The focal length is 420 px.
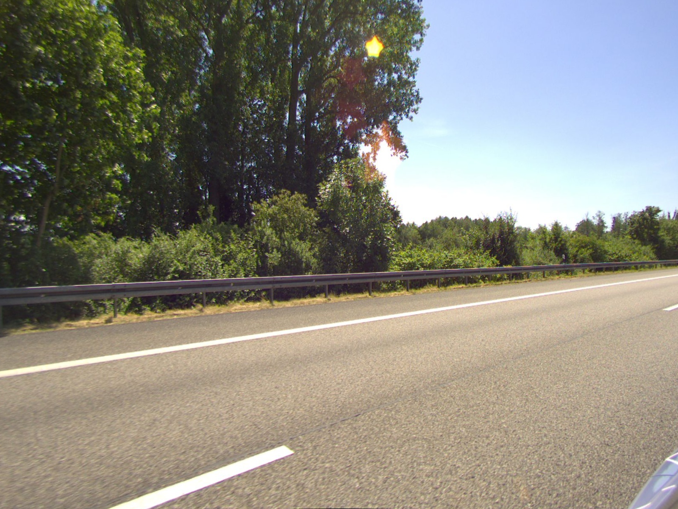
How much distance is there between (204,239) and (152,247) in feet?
7.97

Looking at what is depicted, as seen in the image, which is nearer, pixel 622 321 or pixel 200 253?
pixel 622 321

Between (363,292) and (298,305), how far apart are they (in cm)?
388

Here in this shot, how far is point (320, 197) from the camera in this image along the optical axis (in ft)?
57.6

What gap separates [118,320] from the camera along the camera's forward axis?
8.84m

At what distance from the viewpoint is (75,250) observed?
11.1 m

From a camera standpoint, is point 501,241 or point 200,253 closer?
point 200,253

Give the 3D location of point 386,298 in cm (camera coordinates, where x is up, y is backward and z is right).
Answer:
(-128, -1277, 145)

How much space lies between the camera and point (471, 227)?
24.4 m

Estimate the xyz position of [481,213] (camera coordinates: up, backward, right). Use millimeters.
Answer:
(2416, -26070, 8874)

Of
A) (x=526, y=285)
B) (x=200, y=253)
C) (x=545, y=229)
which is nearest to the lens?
(x=200, y=253)

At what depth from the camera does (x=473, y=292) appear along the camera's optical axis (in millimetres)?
14381

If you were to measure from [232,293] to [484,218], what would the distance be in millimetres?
18037

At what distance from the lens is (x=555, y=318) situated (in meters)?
9.16

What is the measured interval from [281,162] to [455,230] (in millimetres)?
14080

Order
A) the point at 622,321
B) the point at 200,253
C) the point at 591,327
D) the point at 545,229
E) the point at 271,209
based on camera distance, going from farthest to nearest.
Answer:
the point at 545,229
the point at 271,209
the point at 200,253
the point at 622,321
the point at 591,327

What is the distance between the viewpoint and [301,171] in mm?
36998

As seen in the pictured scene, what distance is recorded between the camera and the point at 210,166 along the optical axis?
97.3 feet

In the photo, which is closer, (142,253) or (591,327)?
(591,327)

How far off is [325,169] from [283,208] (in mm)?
25069

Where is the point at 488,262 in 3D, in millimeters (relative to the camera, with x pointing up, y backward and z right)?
(-395, -22046, 7877)

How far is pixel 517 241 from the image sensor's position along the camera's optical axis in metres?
26.4

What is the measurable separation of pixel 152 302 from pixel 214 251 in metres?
2.84
